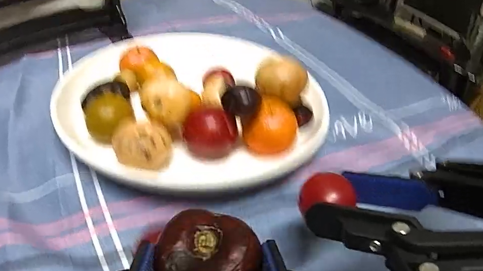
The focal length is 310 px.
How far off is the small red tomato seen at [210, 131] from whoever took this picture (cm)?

22.4 centimetres

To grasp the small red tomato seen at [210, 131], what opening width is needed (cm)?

4.1 centimetres

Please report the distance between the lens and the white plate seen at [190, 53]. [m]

0.360 metres

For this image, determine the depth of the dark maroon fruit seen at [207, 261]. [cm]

10.6 centimetres

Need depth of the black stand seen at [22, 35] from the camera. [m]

0.356 metres

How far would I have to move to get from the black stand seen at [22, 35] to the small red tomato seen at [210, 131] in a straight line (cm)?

33.6 centimetres

